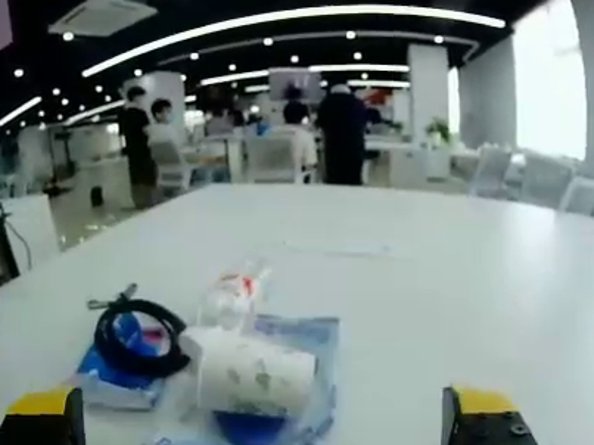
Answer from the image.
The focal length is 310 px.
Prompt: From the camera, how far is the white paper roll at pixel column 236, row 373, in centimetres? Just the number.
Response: 20.8

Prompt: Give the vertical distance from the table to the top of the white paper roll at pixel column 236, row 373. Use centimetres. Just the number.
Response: 8.1

